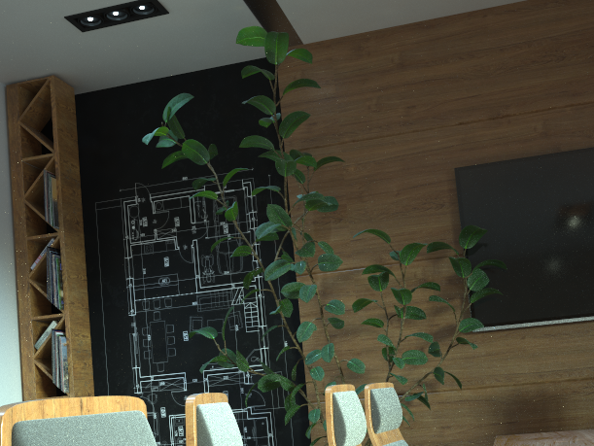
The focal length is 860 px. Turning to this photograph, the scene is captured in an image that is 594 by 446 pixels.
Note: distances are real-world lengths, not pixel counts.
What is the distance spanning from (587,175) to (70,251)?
3753 millimetres

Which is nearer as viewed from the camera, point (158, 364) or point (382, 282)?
point (382, 282)

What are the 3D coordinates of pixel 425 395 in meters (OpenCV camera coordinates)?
(0.88, 1.19, 5.86)

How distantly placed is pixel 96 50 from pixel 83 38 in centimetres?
22

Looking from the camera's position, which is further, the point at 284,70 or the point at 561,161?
the point at 284,70

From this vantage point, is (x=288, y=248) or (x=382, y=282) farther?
(x=288, y=248)

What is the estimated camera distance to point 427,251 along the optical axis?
6042mm

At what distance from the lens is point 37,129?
22.8 ft

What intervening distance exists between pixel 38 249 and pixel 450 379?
10.8 feet

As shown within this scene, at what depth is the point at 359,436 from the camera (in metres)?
2.85

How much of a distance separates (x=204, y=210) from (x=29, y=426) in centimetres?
577

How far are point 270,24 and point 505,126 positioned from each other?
1.80m

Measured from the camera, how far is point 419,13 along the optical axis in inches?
249

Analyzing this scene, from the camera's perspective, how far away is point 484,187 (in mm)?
6065

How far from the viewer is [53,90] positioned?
6.66m

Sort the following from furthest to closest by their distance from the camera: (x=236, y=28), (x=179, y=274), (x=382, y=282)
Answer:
(x=179, y=274)
(x=236, y=28)
(x=382, y=282)

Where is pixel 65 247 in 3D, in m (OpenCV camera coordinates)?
(-1.74, 0.18, 6.43)

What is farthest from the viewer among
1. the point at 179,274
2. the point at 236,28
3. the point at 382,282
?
the point at 179,274

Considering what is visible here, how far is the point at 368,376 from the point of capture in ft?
20.0

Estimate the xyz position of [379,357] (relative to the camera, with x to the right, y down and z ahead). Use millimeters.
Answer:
(590, 957, 6104)

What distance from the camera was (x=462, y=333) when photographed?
6.00 m

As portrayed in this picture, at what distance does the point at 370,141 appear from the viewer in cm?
640

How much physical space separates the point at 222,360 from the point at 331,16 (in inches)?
99.5
